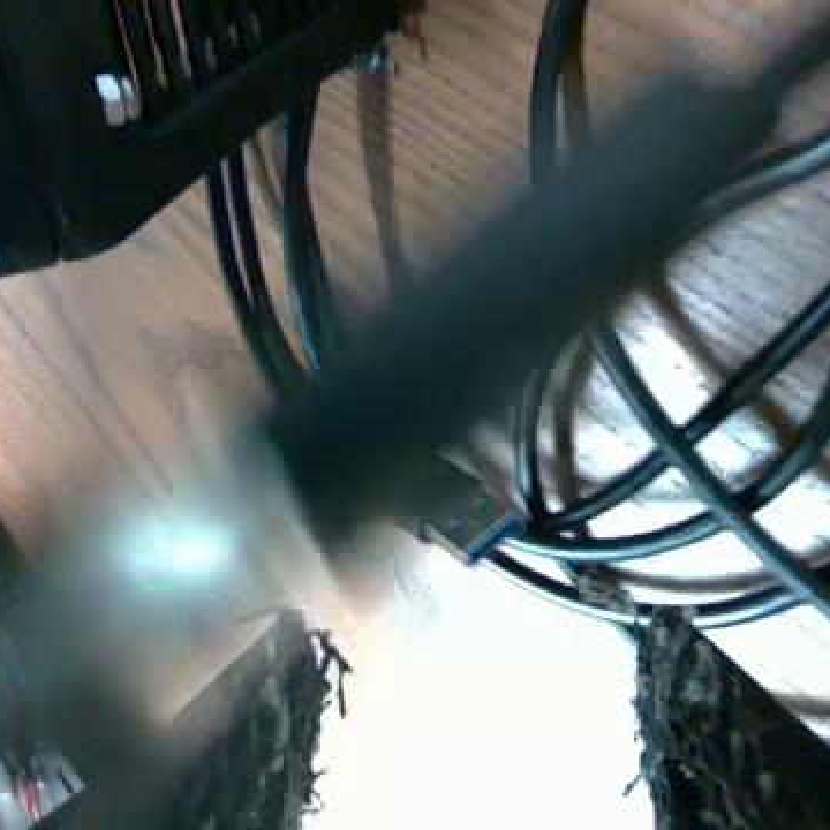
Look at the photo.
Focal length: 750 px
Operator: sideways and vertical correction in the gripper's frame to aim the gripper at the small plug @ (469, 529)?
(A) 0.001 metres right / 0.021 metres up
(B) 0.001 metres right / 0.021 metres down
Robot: B
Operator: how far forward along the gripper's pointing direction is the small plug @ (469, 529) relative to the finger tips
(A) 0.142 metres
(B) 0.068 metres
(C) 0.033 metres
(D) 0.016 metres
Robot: B
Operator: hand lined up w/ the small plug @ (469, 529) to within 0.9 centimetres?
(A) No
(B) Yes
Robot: A
